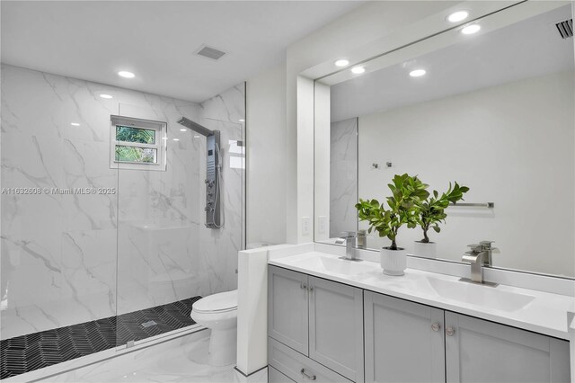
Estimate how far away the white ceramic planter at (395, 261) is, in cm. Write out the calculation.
Edges: (389, 247), (389, 275)
True size ≈ 15.3 cm
Apparent size = 275 - 247 = 28 px
Focal length ≈ 300 px
Depth = focal length × true size / apparent size = 300 × 15.3 / 28 = 163.9 cm
